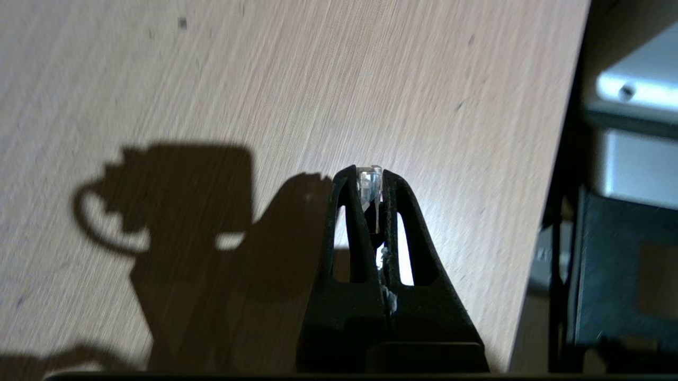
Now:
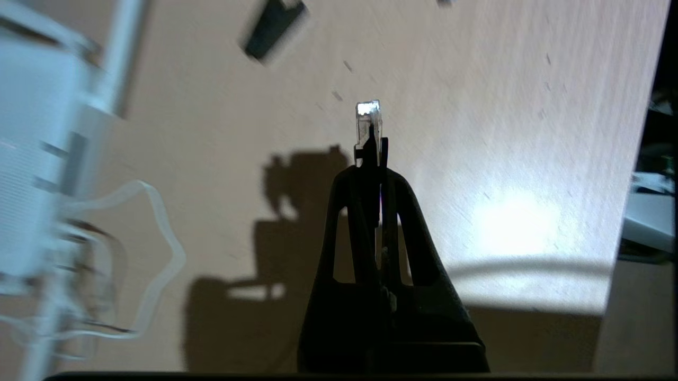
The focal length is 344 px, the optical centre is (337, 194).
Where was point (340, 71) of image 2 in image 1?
out of view
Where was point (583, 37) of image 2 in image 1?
[508, 24]
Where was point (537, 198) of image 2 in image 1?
[446, 211]
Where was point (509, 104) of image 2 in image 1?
[423, 85]
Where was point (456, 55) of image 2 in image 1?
[364, 8]
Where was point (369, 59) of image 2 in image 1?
out of view
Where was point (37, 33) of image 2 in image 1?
out of view
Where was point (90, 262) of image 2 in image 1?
out of view
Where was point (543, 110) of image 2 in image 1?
[460, 101]
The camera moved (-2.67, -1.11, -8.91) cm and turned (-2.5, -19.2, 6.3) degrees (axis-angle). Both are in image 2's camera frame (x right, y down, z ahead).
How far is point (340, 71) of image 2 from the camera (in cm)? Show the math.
Match in image 1: out of view, so can't triangulate
Depth ≈ 28.9 cm
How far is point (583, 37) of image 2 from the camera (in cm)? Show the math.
Match in image 1: (508, 24)
Lens distortion: small
Corrected for the turn = (508, 24) rotated by (2.5, 19.2, -6.3) degrees = (667, -76)
Parallax in y = -76 - 37 = -113 px
Pixels from centre = -76 - 194 = -270 px
Depth = (focal length * move down - pixels from centre * move ahead) / parallax = (344 * (-1.11) - (-270) * (-8.91)) / (-113) = (-381.84 - 2405.7) / (-113) = -2787.54 / (-113) = 24.7 cm
